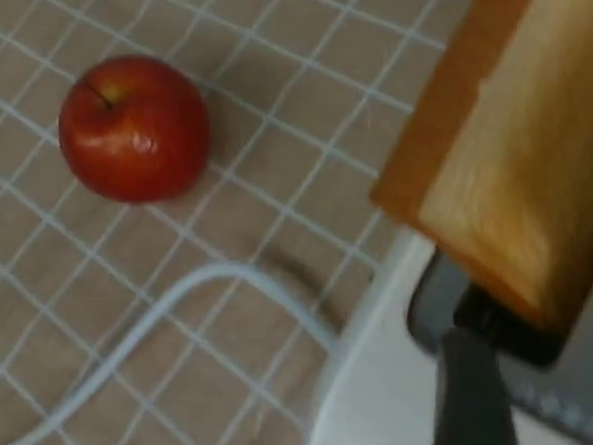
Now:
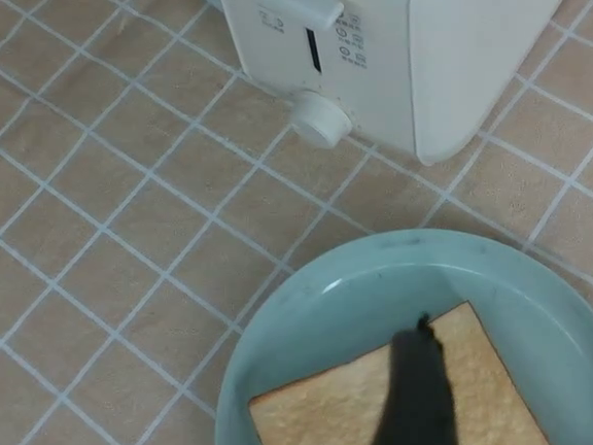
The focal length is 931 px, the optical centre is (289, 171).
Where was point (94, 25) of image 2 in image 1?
[224, 421]
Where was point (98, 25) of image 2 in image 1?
[228, 421]
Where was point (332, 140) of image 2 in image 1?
out of view
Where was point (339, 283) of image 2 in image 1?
out of view
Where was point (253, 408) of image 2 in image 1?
out of view
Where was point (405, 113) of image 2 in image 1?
out of view
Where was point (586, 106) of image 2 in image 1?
out of view
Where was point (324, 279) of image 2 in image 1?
out of view
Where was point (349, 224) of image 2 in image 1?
out of view
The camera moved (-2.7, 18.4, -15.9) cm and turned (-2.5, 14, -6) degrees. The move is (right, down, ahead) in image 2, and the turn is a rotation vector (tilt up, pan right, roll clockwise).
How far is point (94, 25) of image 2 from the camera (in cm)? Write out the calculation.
Match in image 1: (224, 421)
Lens distortion: small
With the camera's turn undone = (224, 421) rotated by (2.5, -14, 6) degrees = (-36, 369)
Shift in y = 369 - 25 = 344 px
Pixels from centre = 369 - 171 = 198 px
Depth = (focal length * move down - pixels from centre * move ahead) / shift = (931 * 18.4 - 198 * (-15.9)) / 344 = (17130.4 - (-3148.2)) / 344 = 20278.6 / 344 = 58.9 cm
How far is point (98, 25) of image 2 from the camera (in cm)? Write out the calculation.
Match in image 1: (228, 421)
Lens distortion: small
With the camera's turn undone = (228, 421) rotated by (2.5, -14, 6) degrees = (-32, 369)
Shift in y = 369 - 25 = 344 px
Pixels from centre = 369 - 171 = 198 px
Depth = (focal length * move down - pixels from centre * move ahead) / shift = (931 * 18.4 - 198 * (-15.9)) / 344 = (17130.4 - (-3148.2)) / 344 = 20278.6 / 344 = 58.9 cm
